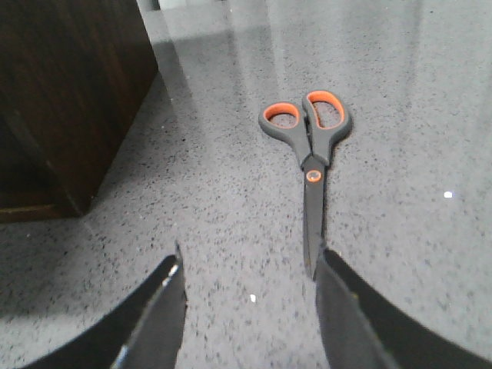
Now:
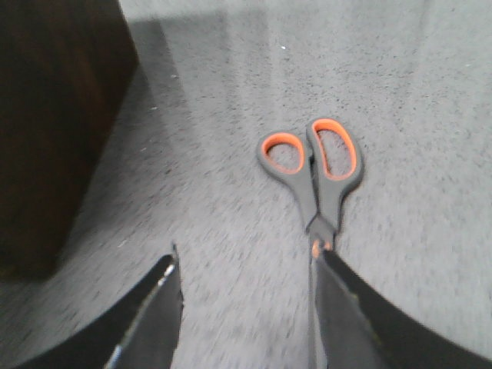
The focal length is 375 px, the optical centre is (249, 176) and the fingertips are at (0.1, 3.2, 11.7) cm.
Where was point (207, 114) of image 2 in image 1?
[216, 99]
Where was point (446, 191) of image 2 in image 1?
[424, 133]
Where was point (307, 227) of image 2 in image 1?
[302, 164]
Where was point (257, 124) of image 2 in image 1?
[259, 102]
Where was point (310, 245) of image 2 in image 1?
[305, 175]
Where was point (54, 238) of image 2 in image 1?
[89, 183]
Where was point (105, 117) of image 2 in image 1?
[130, 103]
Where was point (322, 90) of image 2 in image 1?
[316, 75]
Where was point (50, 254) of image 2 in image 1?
[87, 195]
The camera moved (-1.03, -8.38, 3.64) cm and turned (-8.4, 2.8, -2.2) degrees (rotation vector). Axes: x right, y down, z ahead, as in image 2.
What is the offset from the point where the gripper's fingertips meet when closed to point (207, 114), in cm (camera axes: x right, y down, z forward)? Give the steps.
In image 1: (216, 99)
Lens distortion: small
Corrected for the turn = (216, 99) rotated by (8.4, -2.8, 2.2) degrees = (200, 37)
Disparity in y = 37 − 114 = -77 px
Pixels from centre = 37 − 176 = -139 px
Depth = (focal length × move down − pixels from centre × move ahead) / disparity = (375 × (-8.38) − (-139) × 3.64) / (-77) = (-3142.5 − (-505.96)) / (-77) = -2636.54 / (-77) = 34.2 cm
Right of the camera = (x − centre x) × depth / focal length = (207 − 249) × 34.2 / 375 = -3.8 cm
Down from the camera = (y − centre y) × depth / focal length = (114 − 176) × 34.2 / 375 = -5.7 cm
Offset = (right, down, depth) − fingertips = (-3.8, -5.7, 34.2) − (0.1, 3.2, 11.7) = (-3.9, -8.9, 22.5) cm
Between the fingers? no
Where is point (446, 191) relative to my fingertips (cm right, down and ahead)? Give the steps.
In image 1: (424, 133)
Lens distortion: small
Corrected for the turn = (424, 133) rotated by (8.4, -2.8, 2.2) degrees = (409, 84)
Disparity in y = 84 − 191 = -107 px
Pixels from centre = 84 − 176 = -92 px
Depth = (focal length × move down − pixels from centre × move ahead) / disparity = (375 × (-8.38) − (-92) × 3.64) / (-107) = (-3142.5 − (-334.88)) / (-107) = -2807.62 / (-107) = 26.2 cm
Right of the camera ≈ 13.6 cm
Down from the camera ≈ 1.0 cm
Offset = (right, down, depth) − fingertips = (13.6, 1.0, 26.2) − (0.1, 3.2, 11.7) = (13.5, -2.2, 14.5) cm
Between the fingers? no
